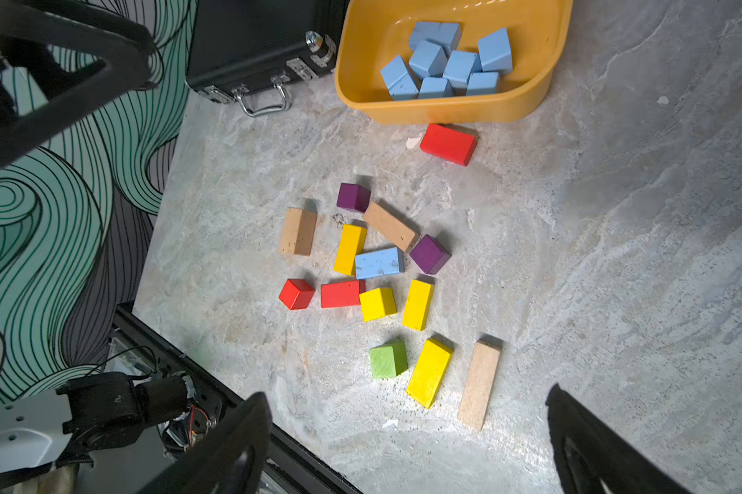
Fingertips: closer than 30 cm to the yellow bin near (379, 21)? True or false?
false

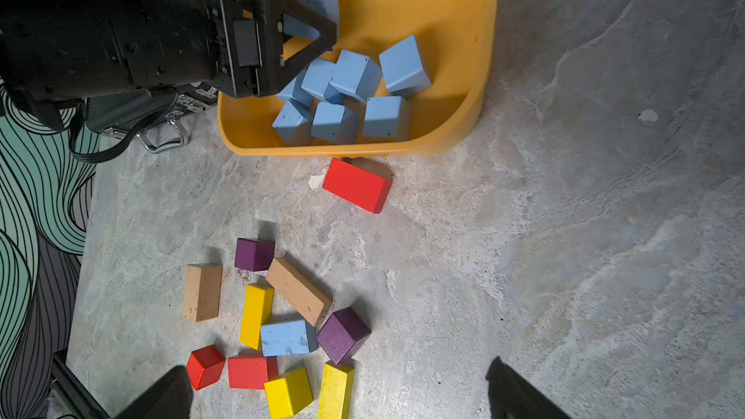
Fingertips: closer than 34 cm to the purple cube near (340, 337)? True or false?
true

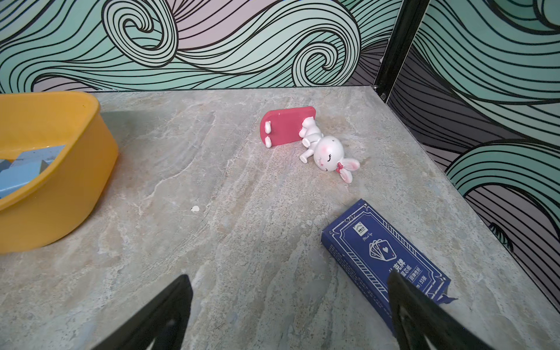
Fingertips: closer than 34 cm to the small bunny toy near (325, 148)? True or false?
true

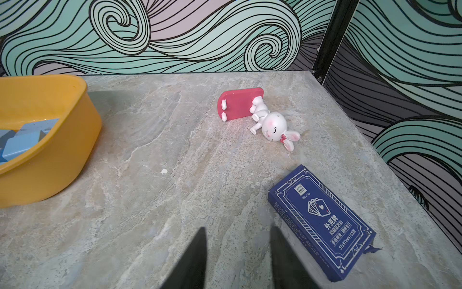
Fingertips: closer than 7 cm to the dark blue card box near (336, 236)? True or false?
false

